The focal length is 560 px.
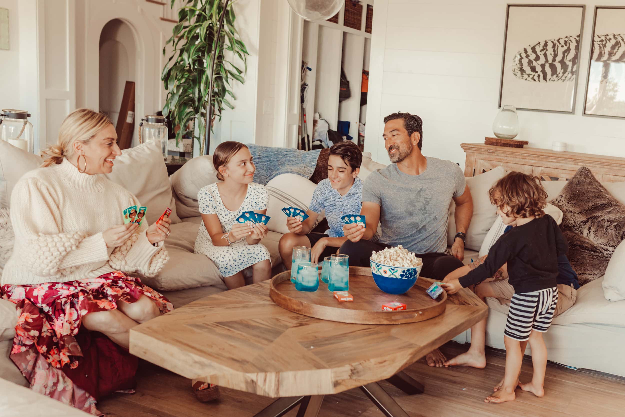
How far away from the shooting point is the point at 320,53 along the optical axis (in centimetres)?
679

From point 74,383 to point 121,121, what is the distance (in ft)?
15.9

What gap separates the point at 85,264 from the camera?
2.02 metres

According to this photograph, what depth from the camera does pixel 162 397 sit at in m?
2.12

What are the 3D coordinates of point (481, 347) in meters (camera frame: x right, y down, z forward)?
(0.77, 0.63, 2.54)

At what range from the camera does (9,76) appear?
15.8 feet

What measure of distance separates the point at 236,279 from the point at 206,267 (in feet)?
0.52

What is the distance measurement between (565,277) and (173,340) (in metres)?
1.86

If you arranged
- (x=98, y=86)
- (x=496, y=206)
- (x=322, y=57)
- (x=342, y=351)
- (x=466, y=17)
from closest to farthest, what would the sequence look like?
1. (x=342, y=351)
2. (x=496, y=206)
3. (x=466, y=17)
4. (x=98, y=86)
5. (x=322, y=57)

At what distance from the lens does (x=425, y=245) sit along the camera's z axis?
2.74 m

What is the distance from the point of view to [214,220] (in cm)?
268

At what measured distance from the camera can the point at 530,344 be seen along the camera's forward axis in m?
2.40

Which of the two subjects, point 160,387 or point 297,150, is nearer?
point 160,387

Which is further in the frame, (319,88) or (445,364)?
(319,88)

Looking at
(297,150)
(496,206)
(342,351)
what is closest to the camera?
(342,351)

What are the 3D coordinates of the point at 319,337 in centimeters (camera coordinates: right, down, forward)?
(2, 35, 153)

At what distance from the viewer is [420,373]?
245cm

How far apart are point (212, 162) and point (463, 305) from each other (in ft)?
5.98

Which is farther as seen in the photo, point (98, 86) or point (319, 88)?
point (319, 88)

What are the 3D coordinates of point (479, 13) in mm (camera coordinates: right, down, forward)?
(1416, -1655, 4766)

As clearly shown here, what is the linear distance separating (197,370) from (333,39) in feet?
19.2

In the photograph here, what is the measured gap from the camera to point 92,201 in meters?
2.11

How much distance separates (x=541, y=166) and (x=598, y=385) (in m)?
2.19
